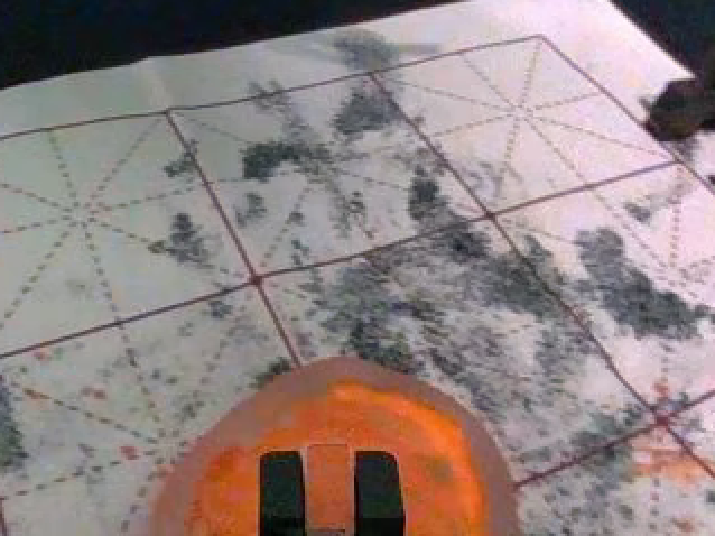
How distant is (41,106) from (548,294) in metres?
0.22

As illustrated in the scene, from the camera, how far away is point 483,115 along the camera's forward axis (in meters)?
0.39

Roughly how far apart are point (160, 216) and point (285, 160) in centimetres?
5.9

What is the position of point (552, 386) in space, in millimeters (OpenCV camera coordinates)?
(63, 38, 297)

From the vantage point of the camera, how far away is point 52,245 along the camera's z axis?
1.010ft

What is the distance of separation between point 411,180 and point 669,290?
0.341 ft

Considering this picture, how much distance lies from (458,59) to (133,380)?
22.9 cm

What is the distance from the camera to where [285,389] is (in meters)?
0.27

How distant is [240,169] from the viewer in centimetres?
34.8

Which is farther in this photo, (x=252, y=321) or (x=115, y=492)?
(x=252, y=321)

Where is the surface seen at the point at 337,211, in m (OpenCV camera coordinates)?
(-0.008, -0.022, 0.339)

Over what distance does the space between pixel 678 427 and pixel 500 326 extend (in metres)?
0.06

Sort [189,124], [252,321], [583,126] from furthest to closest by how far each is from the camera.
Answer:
[583,126], [189,124], [252,321]

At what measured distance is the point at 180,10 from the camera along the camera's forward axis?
0.42 meters

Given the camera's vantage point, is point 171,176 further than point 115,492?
Yes

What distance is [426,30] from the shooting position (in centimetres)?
43.2

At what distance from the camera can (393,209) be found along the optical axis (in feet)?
1.13

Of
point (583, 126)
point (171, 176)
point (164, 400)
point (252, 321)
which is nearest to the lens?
point (164, 400)

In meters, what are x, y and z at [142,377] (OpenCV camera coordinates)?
(-0.068, 0.034, 0.278)

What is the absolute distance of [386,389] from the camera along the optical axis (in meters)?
0.27

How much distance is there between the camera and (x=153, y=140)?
0.35 metres

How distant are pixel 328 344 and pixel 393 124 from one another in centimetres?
12.3
